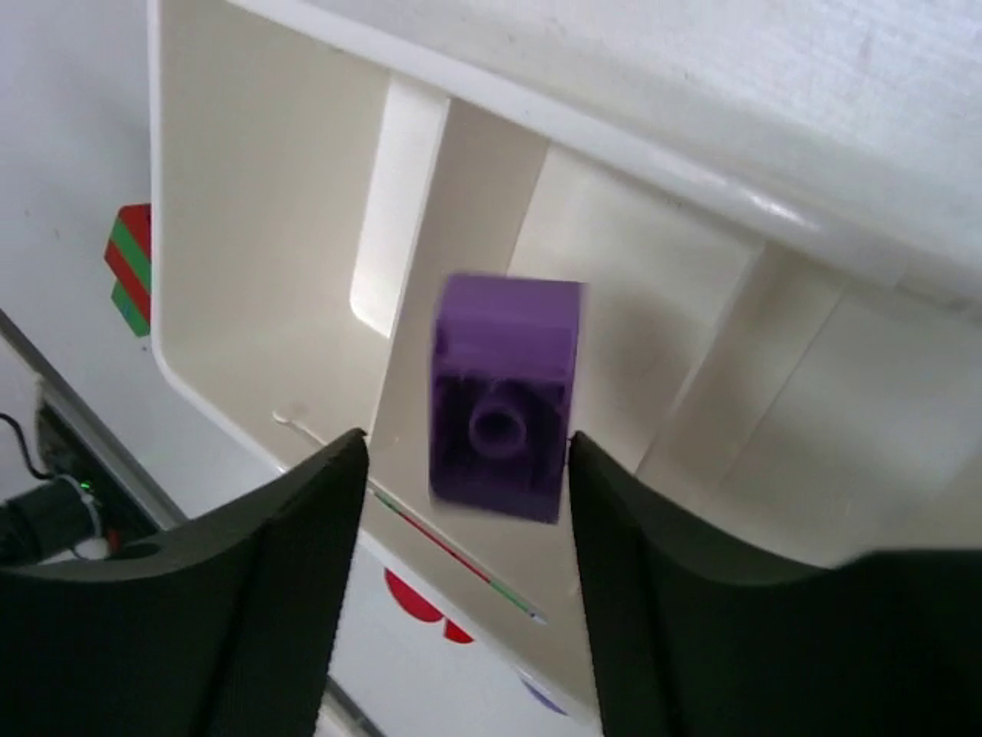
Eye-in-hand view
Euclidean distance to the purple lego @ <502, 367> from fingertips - 3 centimeters
